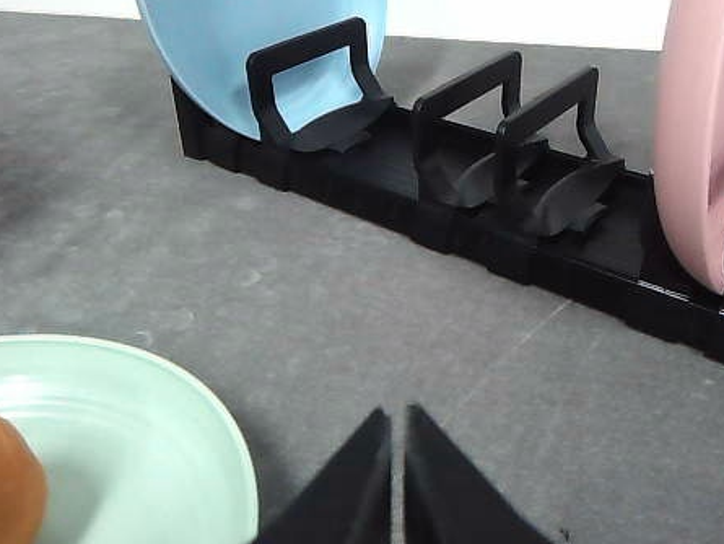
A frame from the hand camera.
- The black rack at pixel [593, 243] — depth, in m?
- 0.385 meters.
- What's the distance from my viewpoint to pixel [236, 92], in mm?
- 458 millimeters.
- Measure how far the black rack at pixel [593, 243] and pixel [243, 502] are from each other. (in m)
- 0.238 meters.
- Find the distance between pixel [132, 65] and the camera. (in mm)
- 653 millimeters.
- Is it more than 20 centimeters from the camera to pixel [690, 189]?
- Yes.
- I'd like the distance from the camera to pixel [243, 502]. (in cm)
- 23.2 centimeters.
